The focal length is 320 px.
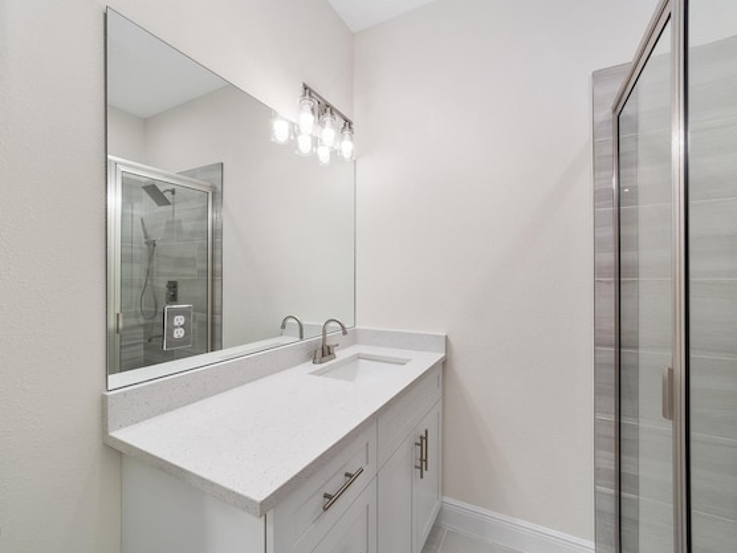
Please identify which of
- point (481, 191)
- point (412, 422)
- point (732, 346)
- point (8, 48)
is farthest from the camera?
point (481, 191)

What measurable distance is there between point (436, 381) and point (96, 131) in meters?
1.59

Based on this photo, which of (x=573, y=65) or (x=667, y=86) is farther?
(x=573, y=65)

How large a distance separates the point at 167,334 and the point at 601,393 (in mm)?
1712

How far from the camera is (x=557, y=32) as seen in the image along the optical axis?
1.46m

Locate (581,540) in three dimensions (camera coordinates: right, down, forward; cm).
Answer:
(94, 116, 140)

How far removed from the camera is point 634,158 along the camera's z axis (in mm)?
1155

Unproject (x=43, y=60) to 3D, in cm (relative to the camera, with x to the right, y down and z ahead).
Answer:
(-79, -52, 78)

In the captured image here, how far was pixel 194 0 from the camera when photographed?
111 centimetres

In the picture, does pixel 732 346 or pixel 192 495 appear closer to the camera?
pixel 732 346

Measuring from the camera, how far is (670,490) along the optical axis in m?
0.83

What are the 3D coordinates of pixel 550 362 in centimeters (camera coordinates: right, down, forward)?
(84, 40, 147)

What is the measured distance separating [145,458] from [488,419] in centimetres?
143

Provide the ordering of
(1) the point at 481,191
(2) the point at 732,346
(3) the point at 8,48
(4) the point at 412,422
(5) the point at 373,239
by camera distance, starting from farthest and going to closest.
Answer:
(5) the point at 373,239 → (1) the point at 481,191 → (4) the point at 412,422 → (3) the point at 8,48 → (2) the point at 732,346

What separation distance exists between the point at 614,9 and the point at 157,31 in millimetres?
1784

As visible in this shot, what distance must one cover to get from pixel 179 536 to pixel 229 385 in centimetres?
47

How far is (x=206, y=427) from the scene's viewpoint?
895 millimetres

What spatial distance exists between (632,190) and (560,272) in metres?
0.43

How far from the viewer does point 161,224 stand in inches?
40.8

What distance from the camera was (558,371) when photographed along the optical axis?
1.45 meters

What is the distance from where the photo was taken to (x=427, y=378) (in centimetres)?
148

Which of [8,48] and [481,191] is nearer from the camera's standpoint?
[8,48]

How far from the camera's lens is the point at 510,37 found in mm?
1561
